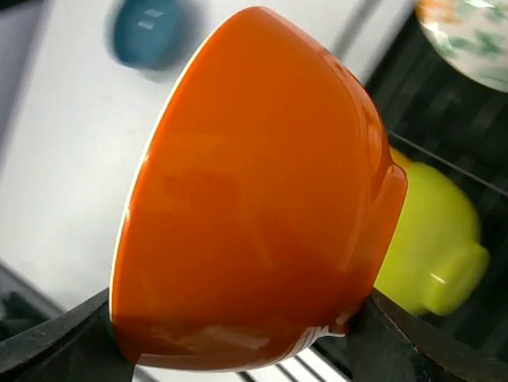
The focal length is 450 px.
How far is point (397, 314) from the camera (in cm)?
10.7
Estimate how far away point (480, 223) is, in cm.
34.4
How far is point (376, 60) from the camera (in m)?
0.455
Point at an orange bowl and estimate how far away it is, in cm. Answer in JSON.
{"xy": [250, 186], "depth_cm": 10.0}
